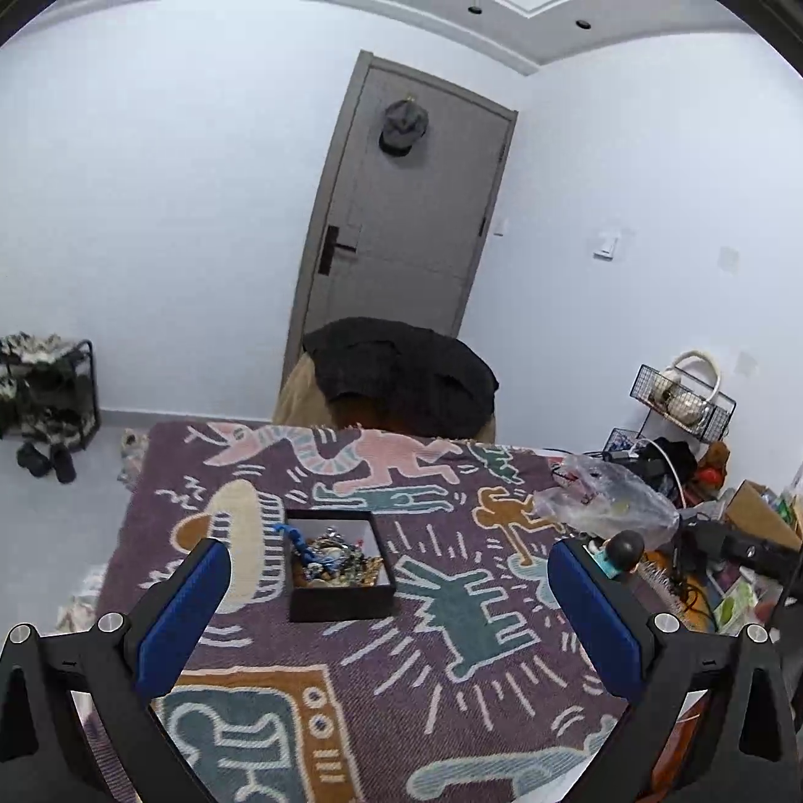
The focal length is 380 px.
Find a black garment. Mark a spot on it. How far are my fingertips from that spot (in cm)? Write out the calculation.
Where the fingertips would meet: at (386, 528), depth ≈ 13.1 cm
Black garment: at (402, 375), depth ≈ 88.5 cm
Forward = object depth − fingertip depth = 88.5 − 13.1 = 75.4 cm
Right of the fingertips ≈ 3.6 cm
Down from the fingertips ≈ -16.1 cm
Distance = √(forward² + right² + down²) = √(75.4² + 3.6² + (-16.1)²) = 77.2 cm
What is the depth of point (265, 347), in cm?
176.1
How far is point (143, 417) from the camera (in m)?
1.712
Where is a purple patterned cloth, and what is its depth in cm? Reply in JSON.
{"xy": [446, 678], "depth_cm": 31.9}
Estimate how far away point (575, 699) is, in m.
0.304
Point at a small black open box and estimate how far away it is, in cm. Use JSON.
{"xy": [339, 596], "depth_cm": 33.7}
